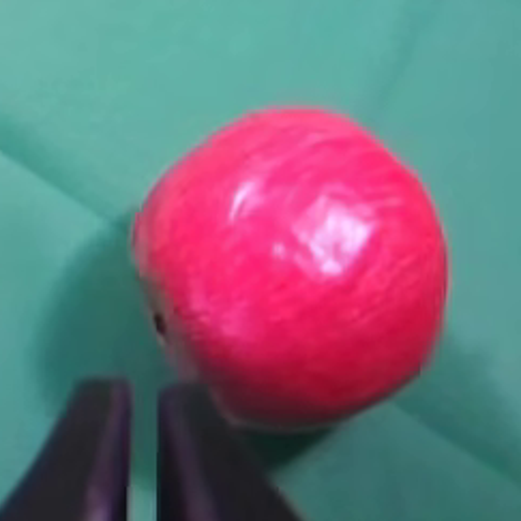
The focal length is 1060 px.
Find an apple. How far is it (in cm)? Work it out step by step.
Pixel: (290, 266)
Opposite edges: (207, 142), (389, 393)
Size in pixels = √((389 − 207)² + (393 − 142)²) = 310 px
Actual size ≈ 6.9 cm
Distance from the camera = focal length × actual size ÷ size in pixels = 1060 × 6.9 ÷ 310 = 23.6 cm
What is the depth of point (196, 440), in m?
0.102
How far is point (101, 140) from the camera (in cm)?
30.9
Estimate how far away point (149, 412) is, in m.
0.285
